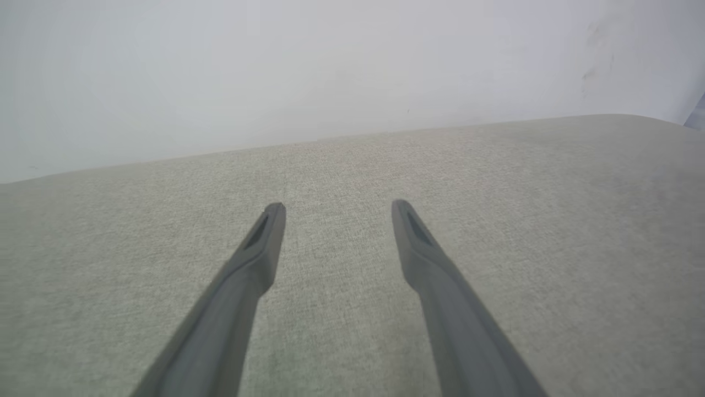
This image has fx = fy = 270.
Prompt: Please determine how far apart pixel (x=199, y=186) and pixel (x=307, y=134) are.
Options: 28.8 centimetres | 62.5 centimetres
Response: 28.8 centimetres

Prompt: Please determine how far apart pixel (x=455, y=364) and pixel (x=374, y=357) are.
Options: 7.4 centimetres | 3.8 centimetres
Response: 7.4 centimetres

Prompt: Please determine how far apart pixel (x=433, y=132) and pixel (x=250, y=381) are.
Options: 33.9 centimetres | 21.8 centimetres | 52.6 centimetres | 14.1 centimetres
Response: 33.9 centimetres

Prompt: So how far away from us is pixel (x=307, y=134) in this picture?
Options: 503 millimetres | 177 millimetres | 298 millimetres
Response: 503 millimetres

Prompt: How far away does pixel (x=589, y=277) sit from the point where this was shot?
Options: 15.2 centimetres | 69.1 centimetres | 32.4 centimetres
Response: 15.2 centimetres

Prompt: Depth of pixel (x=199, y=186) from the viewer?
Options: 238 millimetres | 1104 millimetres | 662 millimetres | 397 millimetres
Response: 238 millimetres

